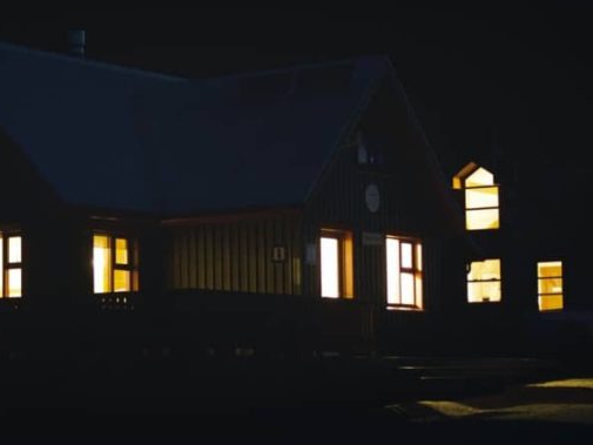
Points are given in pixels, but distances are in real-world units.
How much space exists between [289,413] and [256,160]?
40.7 ft

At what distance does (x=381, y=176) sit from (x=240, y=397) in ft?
51.5

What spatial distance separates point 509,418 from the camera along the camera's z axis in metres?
22.4

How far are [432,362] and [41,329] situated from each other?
988cm

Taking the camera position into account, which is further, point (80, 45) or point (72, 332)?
point (80, 45)

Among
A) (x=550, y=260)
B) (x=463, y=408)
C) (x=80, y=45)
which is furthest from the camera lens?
(x=550, y=260)

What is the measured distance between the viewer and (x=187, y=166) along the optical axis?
3811cm

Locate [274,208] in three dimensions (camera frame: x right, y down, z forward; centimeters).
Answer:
(-50, -31, 3528)

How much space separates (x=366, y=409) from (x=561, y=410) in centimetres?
365

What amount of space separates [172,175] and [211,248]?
225 cm

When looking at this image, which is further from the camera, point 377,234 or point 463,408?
point 377,234

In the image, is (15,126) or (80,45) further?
(80,45)

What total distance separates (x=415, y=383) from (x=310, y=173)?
8338 mm

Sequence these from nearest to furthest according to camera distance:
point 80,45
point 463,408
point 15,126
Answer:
point 463,408
point 15,126
point 80,45

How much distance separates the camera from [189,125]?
3975cm

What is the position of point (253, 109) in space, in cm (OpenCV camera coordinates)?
(-107, -279, 3920)

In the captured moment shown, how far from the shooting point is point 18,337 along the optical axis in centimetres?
2694

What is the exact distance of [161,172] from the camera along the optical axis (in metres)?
38.2

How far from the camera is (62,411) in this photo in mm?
24779

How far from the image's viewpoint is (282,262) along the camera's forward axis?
35686 mm

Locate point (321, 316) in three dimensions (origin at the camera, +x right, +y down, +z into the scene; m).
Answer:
(0.46, 1.75, 29.77)

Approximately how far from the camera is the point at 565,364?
33.3m

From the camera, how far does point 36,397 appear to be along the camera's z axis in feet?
82.4
